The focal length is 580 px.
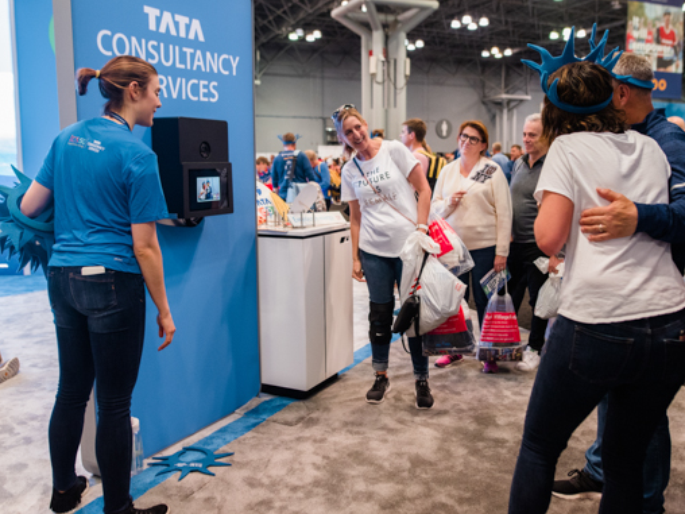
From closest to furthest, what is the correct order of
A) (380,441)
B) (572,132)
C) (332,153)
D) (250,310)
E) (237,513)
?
(572,132) → (237,513) → (380,441) → (250,310) → (332,153)

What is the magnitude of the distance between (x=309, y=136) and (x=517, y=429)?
19793 millimetres

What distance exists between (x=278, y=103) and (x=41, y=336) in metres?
17.8

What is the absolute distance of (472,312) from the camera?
4810 mm

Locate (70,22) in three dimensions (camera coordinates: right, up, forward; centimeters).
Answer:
(-96, 84, 212)

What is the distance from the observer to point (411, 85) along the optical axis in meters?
22.8

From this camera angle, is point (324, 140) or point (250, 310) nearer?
point (250, 310)

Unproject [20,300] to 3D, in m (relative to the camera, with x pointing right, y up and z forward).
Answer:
(-2.99, -0.40, 5.62)

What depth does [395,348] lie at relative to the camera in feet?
12.9

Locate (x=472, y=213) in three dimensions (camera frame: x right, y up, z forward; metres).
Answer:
(0.75, 0.25, 3.31)

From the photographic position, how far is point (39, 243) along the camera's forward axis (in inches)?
82.3

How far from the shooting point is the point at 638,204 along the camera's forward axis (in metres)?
1.22

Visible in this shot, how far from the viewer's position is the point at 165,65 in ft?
8.13

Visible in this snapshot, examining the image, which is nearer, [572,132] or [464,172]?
[572,132]

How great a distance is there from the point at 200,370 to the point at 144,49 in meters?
1.42

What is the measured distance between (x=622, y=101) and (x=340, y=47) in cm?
2133

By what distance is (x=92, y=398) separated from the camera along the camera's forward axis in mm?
2304

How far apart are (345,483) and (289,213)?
1.44 metres

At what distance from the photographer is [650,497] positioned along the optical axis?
1.83 meters

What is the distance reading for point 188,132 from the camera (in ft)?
7.80

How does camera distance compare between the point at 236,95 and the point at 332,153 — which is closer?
the point at 236,95

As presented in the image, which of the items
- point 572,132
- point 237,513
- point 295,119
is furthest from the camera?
point 295,119

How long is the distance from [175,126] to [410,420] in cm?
170
